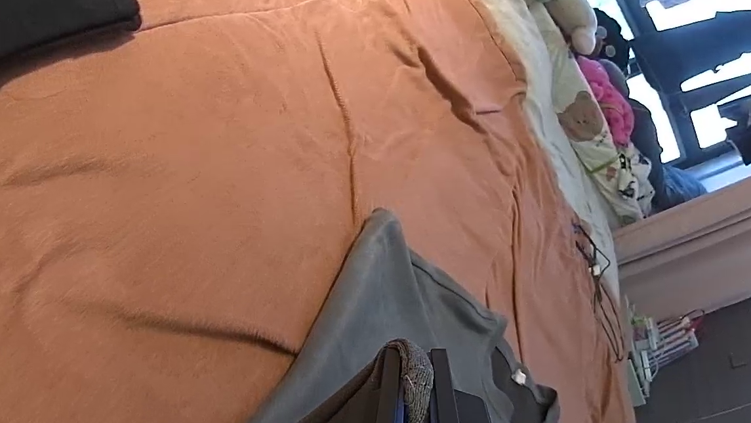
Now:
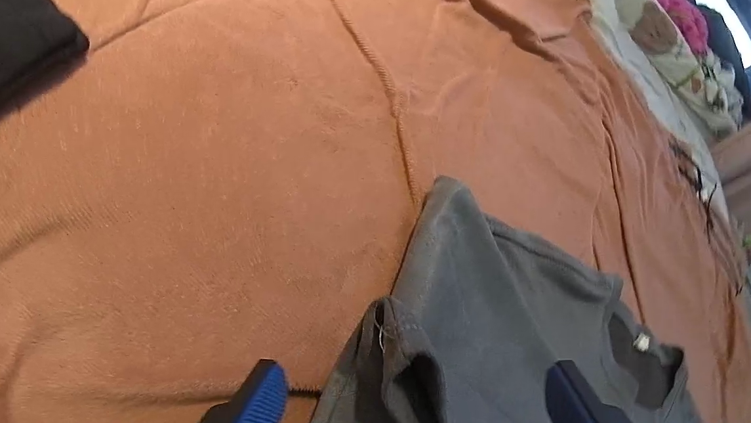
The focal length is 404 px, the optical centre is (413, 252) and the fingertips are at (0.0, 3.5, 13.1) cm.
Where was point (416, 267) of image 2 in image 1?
[356, 266]
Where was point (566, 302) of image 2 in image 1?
[458, 327]
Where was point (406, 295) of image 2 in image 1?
[348, 283]
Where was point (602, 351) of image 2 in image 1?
[483, 373]
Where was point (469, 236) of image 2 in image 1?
[394, 256]
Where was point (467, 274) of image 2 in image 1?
[388, 284]
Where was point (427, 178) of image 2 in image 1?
[366, 207]
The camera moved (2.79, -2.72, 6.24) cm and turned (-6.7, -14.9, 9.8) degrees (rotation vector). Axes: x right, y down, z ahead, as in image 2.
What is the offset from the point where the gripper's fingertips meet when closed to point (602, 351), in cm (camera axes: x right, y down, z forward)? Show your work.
Same point in image 1: (483, 373)
Lens distortion: too large to triangulate
Depth ≈ 30.0 cm
Right of the camera ≈ 15.6 cm
Down from the camera ≈ 8.2 cm
Offset = (right, down, depth) − fingertips = (15.6, 8.2, 30.0) − (0.0, 3.5, 13.1) = (15.6, 4.7, 16.9) cm
Is that point where the fingertips would close? no
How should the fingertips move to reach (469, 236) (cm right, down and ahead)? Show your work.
Same point in image 1: (394, 256)
Lens distortion: small
With the camera's turn undone = (394, 256) rotated by (6.7, 14.9, -9.8) degrees = (497, 202)
Shift in y = 202 − 236 = -34 px
Pixels from centre = 202 − 252 = -50 px
Depth = (focal length × move down − pixels from centre × move ahead) / shift = (404 × (-2.72) − (-50) × 6.24) / (-34) = (-1098.88 − (-312)) / (-34) = -786.88 / (-34) = 23.1 cm
Right of the camera = (x − centre x) × depth / focal length = (469 − 413) × 23.1 / 404 = 3.2 cm
Down from the camera = (y − centre y) × depth / focal length = (236 − 252) × 23.1 / 404 = -0.9 cm
Offset = (right, down, depth) − fingertips = (3.2, -0.9, 23.1) − (0.0, 3.5, 13.1) = (3.2, -4.4, 10.0) cm
Is that point where the fingertips would close? no
